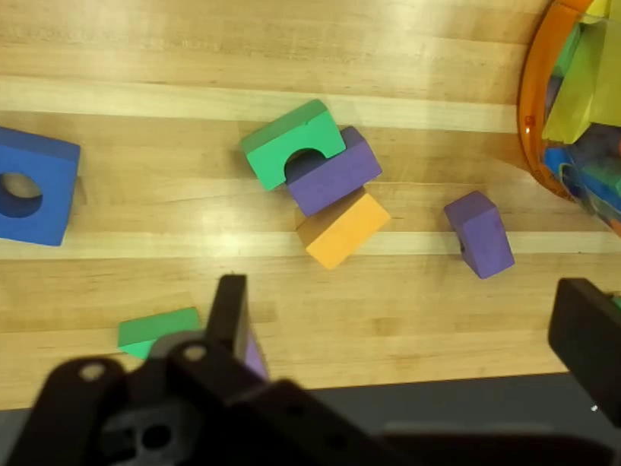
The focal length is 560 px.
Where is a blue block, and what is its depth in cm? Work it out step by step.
Position in the image: (3, 150)
Opposite edges: (6, 238), (24, 132)
Apparent size = √((24 - 6)² + (238 - 132)²) = 108 px
True size ≈ 8.3 cm
Distance = focal length × true size / apparent size = 560 × 8.3 / 108 = 43.0 cm
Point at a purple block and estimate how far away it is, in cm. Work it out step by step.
Position in the image: (324, 181)
Opposite edges: (292, 194), (369, 147)
Apparent size = √((369 - 292)² + (194 - 147)²) = 90 px
True size ≈ 7.4 cm
Distance = focal length × true size / apparent size = 560 × 7.4 / 90 = 46.0 cm
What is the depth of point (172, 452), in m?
0.113
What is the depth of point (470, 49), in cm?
47.2
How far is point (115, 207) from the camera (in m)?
0.472
